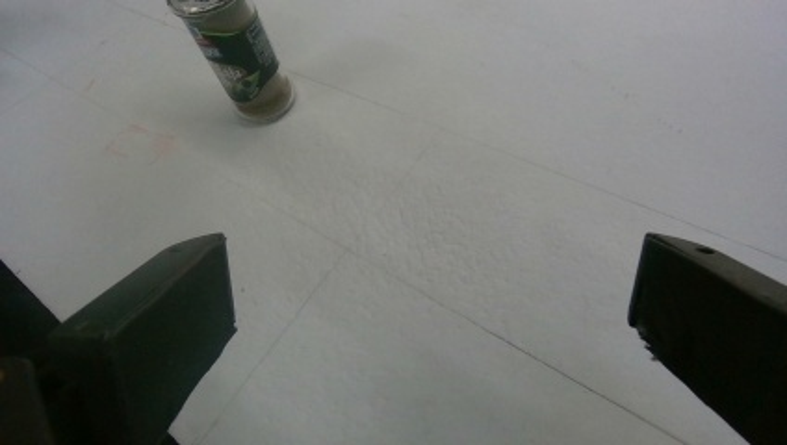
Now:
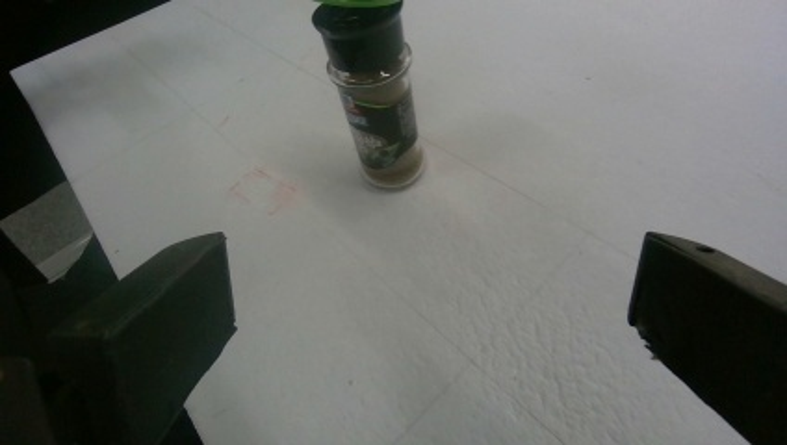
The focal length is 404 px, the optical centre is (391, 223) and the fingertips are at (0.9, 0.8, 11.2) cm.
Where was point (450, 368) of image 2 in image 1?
[329, 259]
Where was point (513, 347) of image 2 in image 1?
[382, 232]
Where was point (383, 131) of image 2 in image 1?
[239, 61]
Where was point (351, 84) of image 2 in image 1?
[194, 13]
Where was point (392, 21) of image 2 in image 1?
out of view
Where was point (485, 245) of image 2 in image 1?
[353, 154]
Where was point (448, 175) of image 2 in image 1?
[316, 100]
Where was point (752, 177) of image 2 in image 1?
[569, 63]
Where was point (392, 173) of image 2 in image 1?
[261, 104]
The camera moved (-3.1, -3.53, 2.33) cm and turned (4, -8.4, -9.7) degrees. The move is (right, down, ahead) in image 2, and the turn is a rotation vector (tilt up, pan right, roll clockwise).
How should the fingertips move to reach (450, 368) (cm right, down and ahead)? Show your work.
Same point in image 1: (329, 259)
Lens distortion: small
Corrected for the turn = (329, 259) rotated by (-4, 8.4, 9.7) degrees = (381, 281)
Disparity in y = 281 - 368 = -87 px
Pixels from centre = 281 - 223 = 58 px
Depth = (focal length * move down - pixels from centre * move ahead) / disparity = (404 * (-3.53) - 58 * 2.33) / (-87) = (-1426.12 - 135.14) / (-87) = -1561.26 / (-87) = 17.9 cm
Right of the camera = (x - centre x) * depth / focal length = (450 - 391) * 17.9 / 404 = 2.6 cm
Down from the camera = (y - centre y) * depth / focal length = (368 - 223) * 17.9 / 404 = 6.4 cm
From the fingertips = (right, down, depth) - fingertips = (2.6, 6.4, 17.9) - (0.9, 0.8, 11.2) = (1.7, 5.6, 6.7) cm
Would the fingertips close on that exact spot? no
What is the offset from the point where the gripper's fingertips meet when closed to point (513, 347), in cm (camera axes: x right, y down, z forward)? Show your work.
Same point in image 1: (382, 232)
Lens distortion: small
Corrected for the turn = (382, 232) rotated by (-4, 8.4, 9.7) degrees = (437, 264)
Disparity in y = 264 - 347 = -83 px
Pixels from centre = 264 - 223 = 41 px
Depth = (focal length * move down - pixels from centre * move ahead) / disparity = (404 * (-3.53) - 41 * 2.33) / (-83) = (-1426.12 - 95.53) / (-83) = -1521.65 / (-83) = 18.3 cm
Right of the camera = (x - centre x) * depth / focal length = (513 - 391) * 18.3 / 404 = 5.5 cm
Down from the camera = (y - centre y) * depth / focal length = (347 - 223) * 18.3 / 404 = 5.6 cm
From the fingertips = (right, down, depth) - fingertips = (5.5, 5.6, 18.3) - (0.9, 0.8, 11.2) = (4.6, 4.8, 7.1) cm
Would the fingertips close on that exact spot? no
